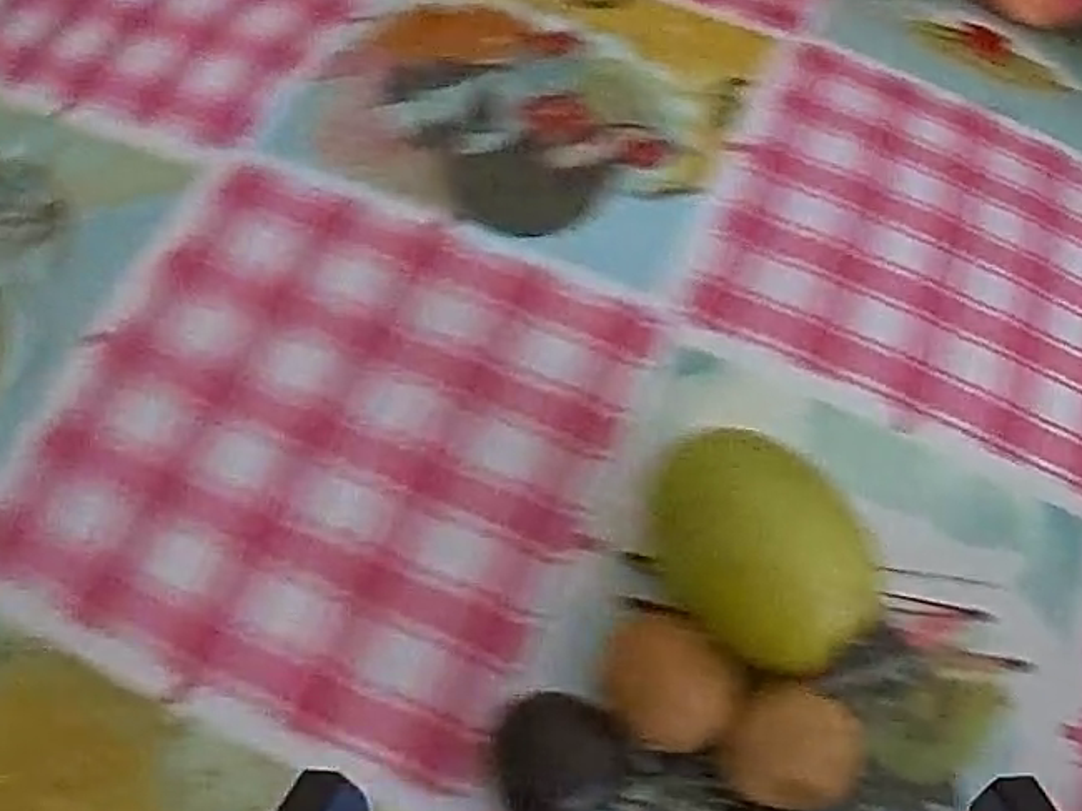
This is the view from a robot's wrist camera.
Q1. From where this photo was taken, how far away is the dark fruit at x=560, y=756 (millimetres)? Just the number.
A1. 180

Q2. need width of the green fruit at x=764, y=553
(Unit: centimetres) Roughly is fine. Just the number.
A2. 5

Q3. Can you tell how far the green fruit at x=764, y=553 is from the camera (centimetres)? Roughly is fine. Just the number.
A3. 19

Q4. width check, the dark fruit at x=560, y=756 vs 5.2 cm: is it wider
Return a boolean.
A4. False

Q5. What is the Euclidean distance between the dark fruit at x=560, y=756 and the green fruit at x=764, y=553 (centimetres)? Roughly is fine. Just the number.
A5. 5

